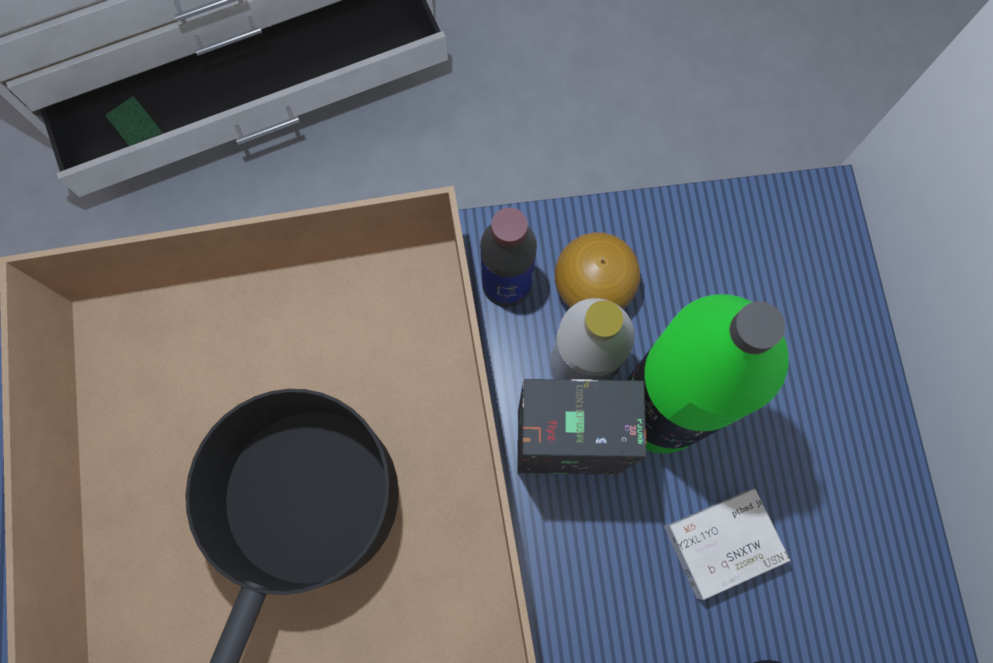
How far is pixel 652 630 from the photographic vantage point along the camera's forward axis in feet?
2.486

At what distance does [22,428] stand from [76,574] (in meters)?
0.148

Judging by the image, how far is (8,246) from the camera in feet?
5.204

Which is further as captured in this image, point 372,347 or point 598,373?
point 372,347

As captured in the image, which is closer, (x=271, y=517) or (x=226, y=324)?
(x=271, y=517)

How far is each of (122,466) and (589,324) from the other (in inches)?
18.52

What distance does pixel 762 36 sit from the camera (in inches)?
67.16

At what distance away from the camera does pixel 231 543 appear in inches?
29.79

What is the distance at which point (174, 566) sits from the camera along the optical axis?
0.768m

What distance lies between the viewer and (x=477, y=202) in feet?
5.286

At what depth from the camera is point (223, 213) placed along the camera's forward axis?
1604mm

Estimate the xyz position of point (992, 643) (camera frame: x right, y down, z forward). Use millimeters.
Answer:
(435, 274, 727)

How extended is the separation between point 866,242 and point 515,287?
1.231ft

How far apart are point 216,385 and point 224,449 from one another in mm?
87

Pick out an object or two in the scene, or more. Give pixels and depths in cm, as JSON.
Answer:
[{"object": "bottle", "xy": [507, 258], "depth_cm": 71.4}]

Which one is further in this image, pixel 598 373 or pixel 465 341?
pixel 465 341

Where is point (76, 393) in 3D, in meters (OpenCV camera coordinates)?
(-0.410, 0.061, 0.809)

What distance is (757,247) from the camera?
85.2cm
